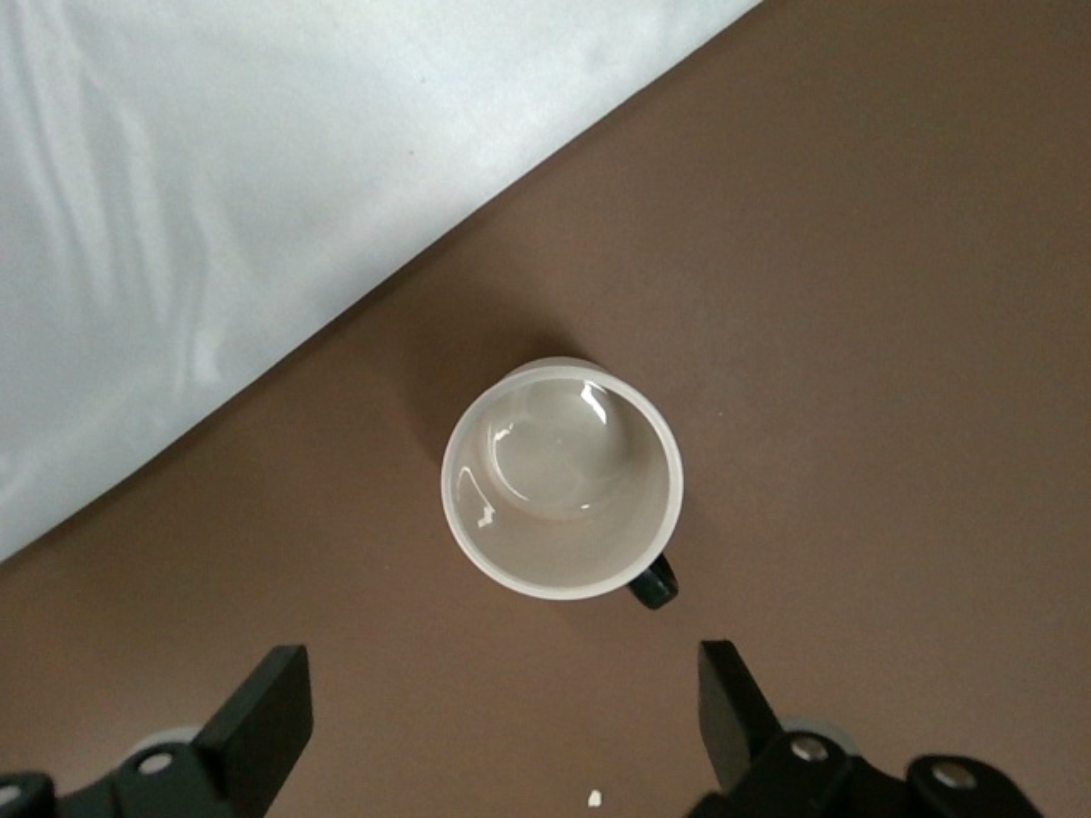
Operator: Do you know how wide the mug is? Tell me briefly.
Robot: A gripper closing on the mug needs an opening of about 9.5 cm.
